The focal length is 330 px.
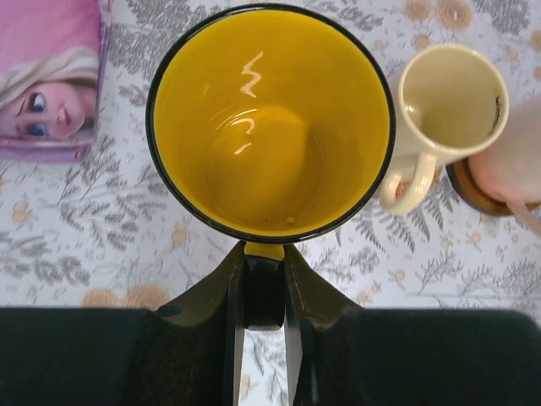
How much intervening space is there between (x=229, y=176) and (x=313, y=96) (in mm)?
58

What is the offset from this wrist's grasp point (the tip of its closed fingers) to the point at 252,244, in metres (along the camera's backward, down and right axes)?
(0.017, -0.004, -0.004)

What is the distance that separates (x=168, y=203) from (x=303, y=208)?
6.45 inches

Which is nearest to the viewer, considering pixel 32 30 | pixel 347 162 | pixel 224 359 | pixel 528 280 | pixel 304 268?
pixel 224 359

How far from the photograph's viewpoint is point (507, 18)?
0.359 m

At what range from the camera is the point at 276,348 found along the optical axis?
286 millimetres

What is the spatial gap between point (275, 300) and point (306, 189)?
0.071 m

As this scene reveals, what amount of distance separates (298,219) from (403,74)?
13.6 centimetres

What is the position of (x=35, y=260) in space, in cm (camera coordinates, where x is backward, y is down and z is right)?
(-27.8, 4.6, -20.2)

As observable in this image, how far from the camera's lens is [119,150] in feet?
0.979

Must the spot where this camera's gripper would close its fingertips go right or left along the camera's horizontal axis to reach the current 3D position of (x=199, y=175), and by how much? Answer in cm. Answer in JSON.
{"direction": "left", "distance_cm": 3.3}

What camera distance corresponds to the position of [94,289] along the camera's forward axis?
0.916 feet

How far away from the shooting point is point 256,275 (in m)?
0.121

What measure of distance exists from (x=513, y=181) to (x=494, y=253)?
84mm

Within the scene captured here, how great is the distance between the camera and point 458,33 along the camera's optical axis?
35.1 cm

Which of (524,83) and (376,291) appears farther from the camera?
(524,83)

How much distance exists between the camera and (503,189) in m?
0.287

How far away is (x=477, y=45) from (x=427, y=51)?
18.2 cm

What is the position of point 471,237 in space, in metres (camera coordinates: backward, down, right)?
(-0.318, 0.029, 0.194)

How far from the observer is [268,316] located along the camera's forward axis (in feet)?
0.408

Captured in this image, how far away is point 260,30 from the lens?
0.129 m

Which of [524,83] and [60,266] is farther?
[524,83]

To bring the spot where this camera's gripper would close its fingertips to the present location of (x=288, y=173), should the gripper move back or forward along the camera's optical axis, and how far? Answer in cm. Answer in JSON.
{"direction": "forward", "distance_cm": 2.6}

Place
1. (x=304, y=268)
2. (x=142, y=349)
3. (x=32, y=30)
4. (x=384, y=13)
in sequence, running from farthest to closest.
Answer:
(x=384, y=13) > (x=32, y=30) > (x=304, y=268) > (x=142, y=349)

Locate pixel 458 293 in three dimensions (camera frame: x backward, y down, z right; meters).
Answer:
(-0.309, 0.081, 0.177)

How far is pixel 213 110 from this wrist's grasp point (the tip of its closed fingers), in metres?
0.069

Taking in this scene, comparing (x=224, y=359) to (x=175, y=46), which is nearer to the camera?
(x=224, y=359)
